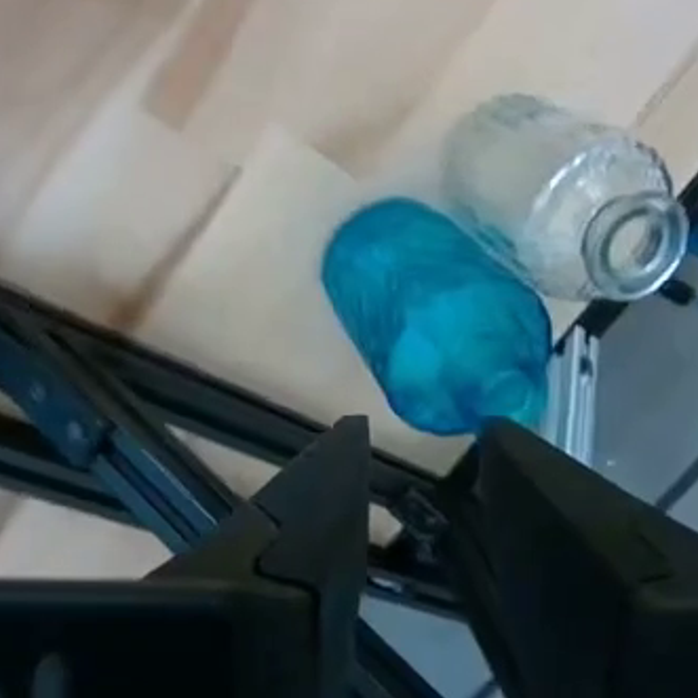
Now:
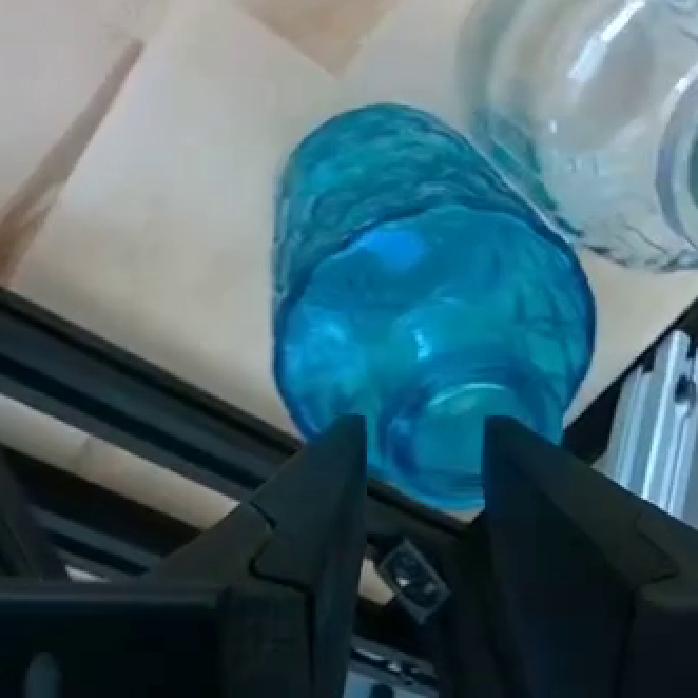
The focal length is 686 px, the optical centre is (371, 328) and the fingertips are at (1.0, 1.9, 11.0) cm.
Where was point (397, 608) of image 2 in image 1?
[405, 540]
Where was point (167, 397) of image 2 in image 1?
[242, 402]
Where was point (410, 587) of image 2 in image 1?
[416, 521]
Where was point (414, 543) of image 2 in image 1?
[418, 490]
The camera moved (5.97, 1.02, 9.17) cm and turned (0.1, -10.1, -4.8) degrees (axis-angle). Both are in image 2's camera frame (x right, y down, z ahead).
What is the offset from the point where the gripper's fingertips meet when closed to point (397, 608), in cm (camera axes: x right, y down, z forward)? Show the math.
Match in image 1: (405, 540)
Lens distortion: small
Corrected for the turn = (405, 540) rotated by (-0.1, 10.1, 4.8) degrees = (510, 553)
Shift in x = 510 − 397 = 113 px
Pixels from centre = 510 − 371 = 139 px
Depth = (focal length × move right − pixels from centre × move ahead) / shift = (686 × 5.97 − 139 × 9.17) / 113 = (4095.42 − 1274.63) / 113 = 2820.79 / 113 = 25.0 cm
Right of the camera = (x − centre x) × depth / focal length = (397 − 371) × 25.0 / 686 = 0.9 cm
Down from the camera = (y − centre y) × depth / focal length = (608 − 328) × 25.0 / 686 = 10.2 cm
From the fingertips = (right, down, depth) − fingertips = (0.9, 10.2, 25.0) − (1.0, 1.9, 11.0) = (-0.1, 8.3, 14.0) cm
Between the fingers? no
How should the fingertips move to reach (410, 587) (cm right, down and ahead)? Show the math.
Match in image 1: (416, 521)
Lens distortion: small
Corrected for the turn = (416, 521) rotated by (-0.1, 10.1, 4.8) degrees = (523, 536)
Shift in x = 523 − 410 = 113 px
Pixels from centre = 523 − 371 = 152 px
Depth = (focal length × move right − pixels from centre × move ahead) / shift = (686 × 5.97 − 152 × 9.17) / 113 = (4095.42 − 1393.84) / 113 = 2701.58 / 113 = 23.9 cm
Right of the camera = (x − centre x) × depth / focal length = (410 − 371) × 23.9 / 686 = 1.4 cm
Down from the camera = (y − centre y) × depth / focal length = (587 − 328) × 23.9 / 686 = 9.0 cm
From the fingertips = (right, down, depth) − fingertips = (1.4, 9.0, 23.9) − (1.0, 1.9, 11.0) = (0.4, 7.1, 12.9) cm
Between the fingers? no
